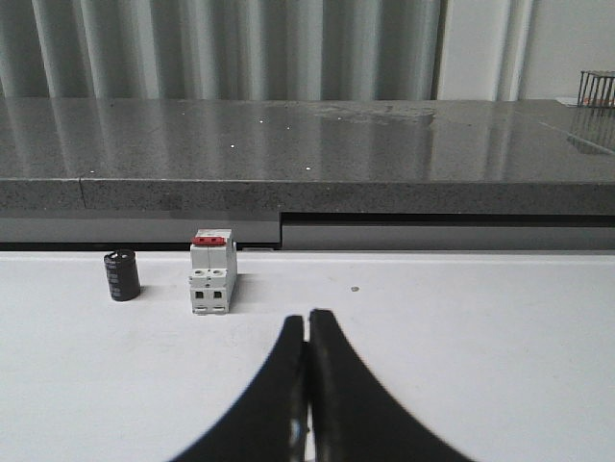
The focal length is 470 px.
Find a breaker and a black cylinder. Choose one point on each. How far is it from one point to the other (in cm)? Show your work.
Breaker: pixel (212, 249), depth ≈ 45.8 cm
Black cylinder: pixel (120, 262), depth ≈ 47.3 cm
Difference across the image ≈ 9.5 cm
Depth difference = 47.3 − 45.8 = 1.5 cm
Straight-line distance = √(difference across the image² + depth difference²) = √(9.5² + 1.5²) = 9.6 cm
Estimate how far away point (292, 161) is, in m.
0.624
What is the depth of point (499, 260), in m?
0.571
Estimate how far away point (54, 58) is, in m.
1.056
